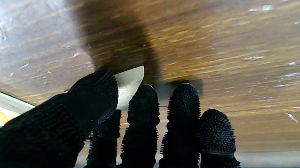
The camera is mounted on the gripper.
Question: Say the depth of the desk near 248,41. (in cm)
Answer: 7.9

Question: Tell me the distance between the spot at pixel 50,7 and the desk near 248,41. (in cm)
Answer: 8.2

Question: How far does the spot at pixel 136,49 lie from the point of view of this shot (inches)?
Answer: 3.2

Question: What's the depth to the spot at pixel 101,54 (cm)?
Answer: 8.4

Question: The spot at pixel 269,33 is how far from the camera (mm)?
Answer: 76

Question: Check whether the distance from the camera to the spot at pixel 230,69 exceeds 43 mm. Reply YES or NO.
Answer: YES

